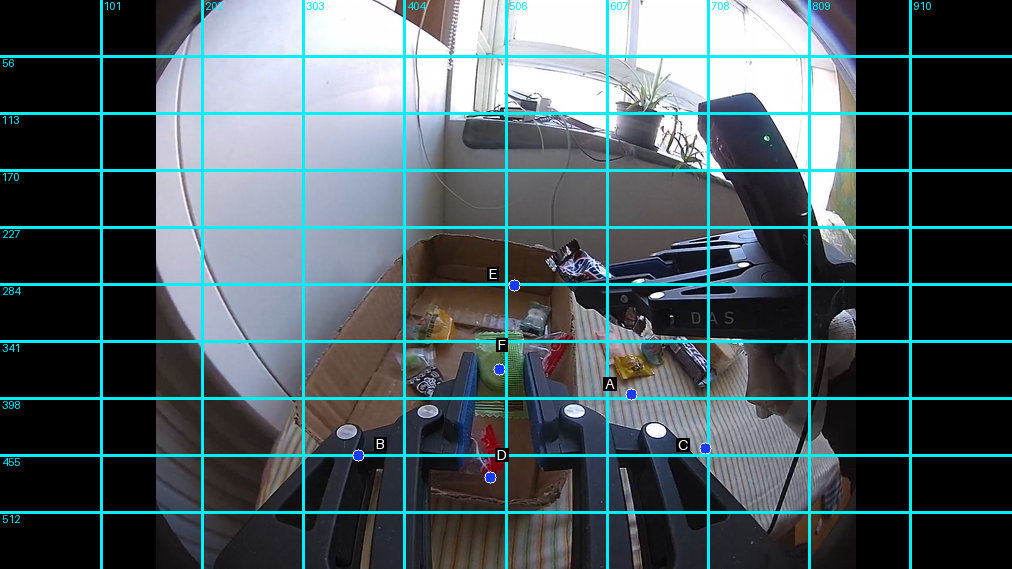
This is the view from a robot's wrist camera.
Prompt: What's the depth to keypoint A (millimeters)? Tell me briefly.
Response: Looks like 224 millimetres.

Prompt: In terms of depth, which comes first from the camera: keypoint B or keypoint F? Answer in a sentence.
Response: That's keypoint B.

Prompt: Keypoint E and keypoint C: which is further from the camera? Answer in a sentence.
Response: Keypoint E sits farther back.

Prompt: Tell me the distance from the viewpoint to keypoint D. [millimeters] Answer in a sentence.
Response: It's about 156 millimetres away.

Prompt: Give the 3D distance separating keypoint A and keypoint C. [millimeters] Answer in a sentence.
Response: I get 102 millimetres.

